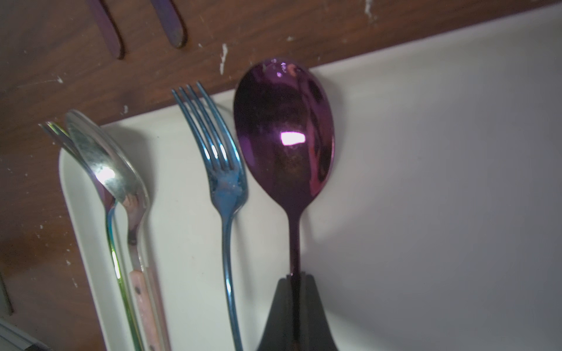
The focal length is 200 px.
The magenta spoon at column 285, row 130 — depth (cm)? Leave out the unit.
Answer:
7
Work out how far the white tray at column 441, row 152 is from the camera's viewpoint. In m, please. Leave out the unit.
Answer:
0.07
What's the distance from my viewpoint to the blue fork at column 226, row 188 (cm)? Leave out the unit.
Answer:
10
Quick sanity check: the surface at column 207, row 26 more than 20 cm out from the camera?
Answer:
No
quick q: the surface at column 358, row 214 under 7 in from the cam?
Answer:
Yes
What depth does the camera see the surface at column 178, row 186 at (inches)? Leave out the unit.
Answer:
5
